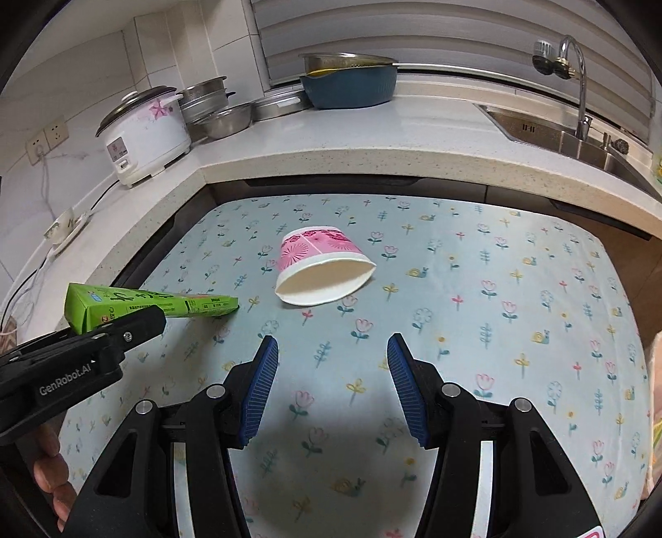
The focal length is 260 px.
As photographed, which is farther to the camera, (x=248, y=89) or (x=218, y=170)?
(x=248, y=89)

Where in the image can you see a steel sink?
(578,145)

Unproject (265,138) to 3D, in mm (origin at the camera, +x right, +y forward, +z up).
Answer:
(-136, 455, 284)

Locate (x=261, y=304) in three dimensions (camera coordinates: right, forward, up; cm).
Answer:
(-7.1, 24.8, -2.6)

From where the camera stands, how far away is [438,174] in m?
0.307

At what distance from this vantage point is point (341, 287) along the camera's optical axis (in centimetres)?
23.6

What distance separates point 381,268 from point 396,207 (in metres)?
0.118

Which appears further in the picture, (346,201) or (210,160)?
(210,160)

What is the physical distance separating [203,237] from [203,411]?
0.363m

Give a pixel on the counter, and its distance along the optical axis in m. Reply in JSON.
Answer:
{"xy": [372, 137], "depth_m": 0.348}

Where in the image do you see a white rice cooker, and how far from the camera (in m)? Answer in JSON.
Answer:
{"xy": [145, 137], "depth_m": 0.419}

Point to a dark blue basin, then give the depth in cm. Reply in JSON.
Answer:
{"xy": [350, 89], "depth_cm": 49.9}

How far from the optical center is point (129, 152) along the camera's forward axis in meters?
0.414

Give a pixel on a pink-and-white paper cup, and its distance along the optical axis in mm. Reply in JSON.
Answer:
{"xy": [325, 265], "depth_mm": 218}

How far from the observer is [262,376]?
96mm

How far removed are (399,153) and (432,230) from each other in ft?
0.382

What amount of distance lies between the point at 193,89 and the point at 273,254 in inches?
27.72

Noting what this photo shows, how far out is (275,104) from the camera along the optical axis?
0.593 m

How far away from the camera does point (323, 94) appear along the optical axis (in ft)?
1.756

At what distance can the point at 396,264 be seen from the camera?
254mm

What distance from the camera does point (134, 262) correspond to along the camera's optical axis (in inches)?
12.60
